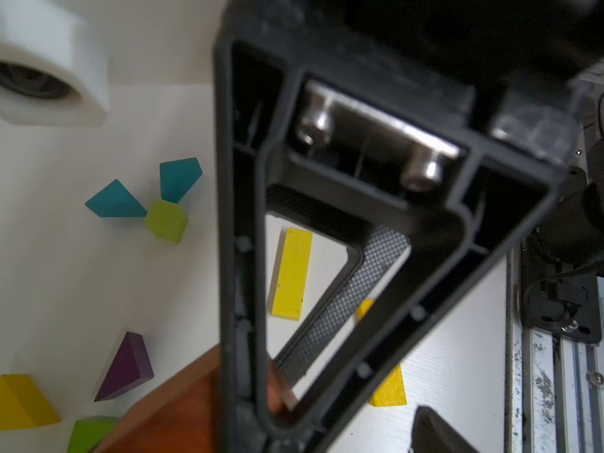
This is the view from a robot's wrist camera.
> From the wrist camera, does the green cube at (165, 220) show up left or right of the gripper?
Left
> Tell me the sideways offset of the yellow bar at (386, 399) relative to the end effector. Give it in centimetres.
9.2cm to the right
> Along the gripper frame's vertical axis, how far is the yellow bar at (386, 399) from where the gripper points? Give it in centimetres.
13.5cm down
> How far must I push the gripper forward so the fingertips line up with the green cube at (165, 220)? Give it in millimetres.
About 224mm
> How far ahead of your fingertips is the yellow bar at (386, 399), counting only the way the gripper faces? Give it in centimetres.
About 11.5cm
